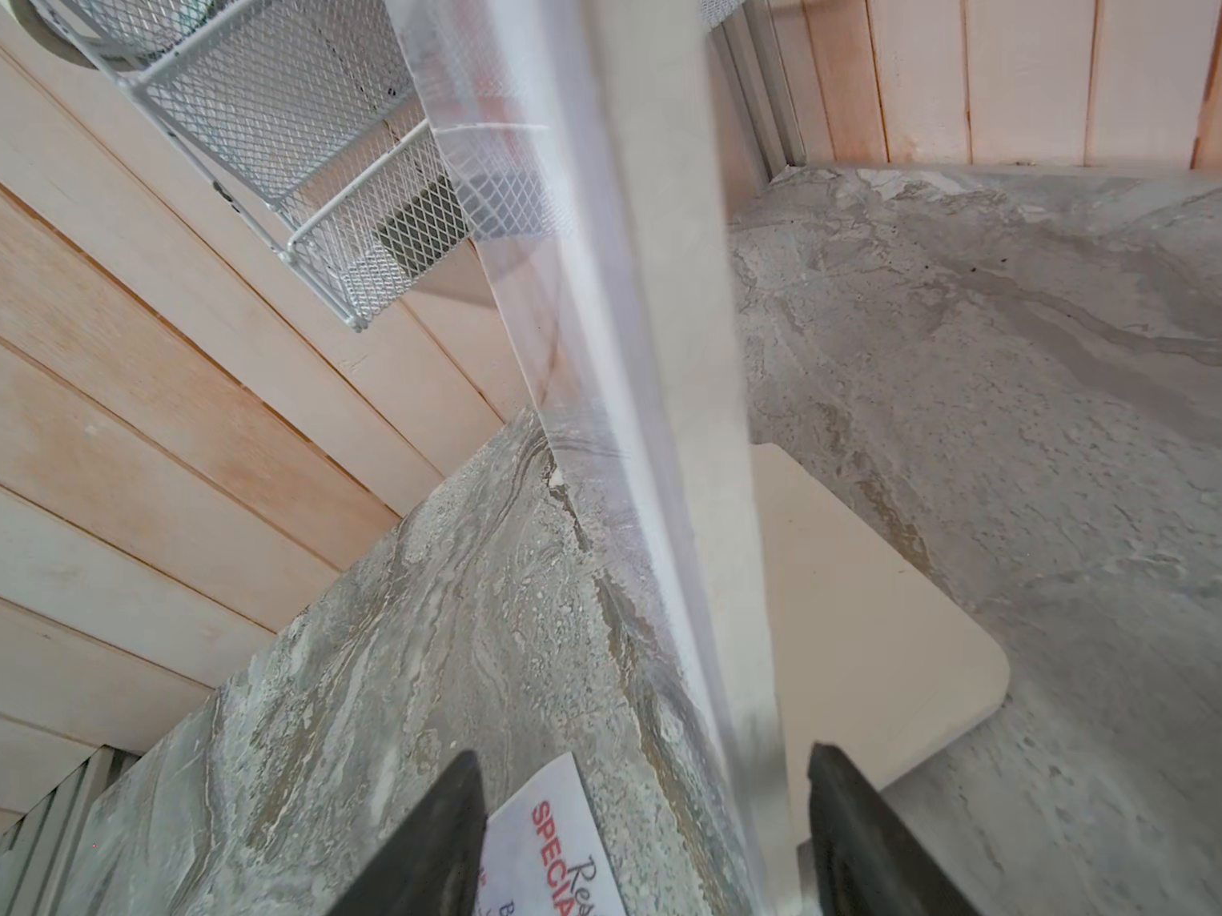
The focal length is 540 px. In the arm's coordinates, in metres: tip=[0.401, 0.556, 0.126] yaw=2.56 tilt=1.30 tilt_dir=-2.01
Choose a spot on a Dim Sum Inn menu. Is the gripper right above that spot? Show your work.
Dim Sum Inn menu: at (546, 905)
Going straight down, the gripper lands at: (816, 897)
Offset right in the picture ≈ -0.096 m
Offset up in the picture ≈ 0.005 m
Picture right, in the arm's axes = (cos(yaw), sin(yaw)) = (cos(2.56), sin(2.56)) = (-0.836, 0.549)
Picture up, in the arm's axes = (-sin(yaw), cos(yaw)) = (-0.549, -0.836)
Move = offset right * picture right + offset up * picture up = -0.096 * (-0.836, 0.549) + 0.005 * (-0.549, -0.836) = (0.078, -0.057) m
Target = tip + move = (0.401, 0.556) + (0.078, -0.057) = (0.479, 0.499) m
Length of the move = sqrt(0.078^2 + (-0.057)^2) = 0.097 m
Lined up (within 0.02 m)? 0.097 >= 0.02, so no
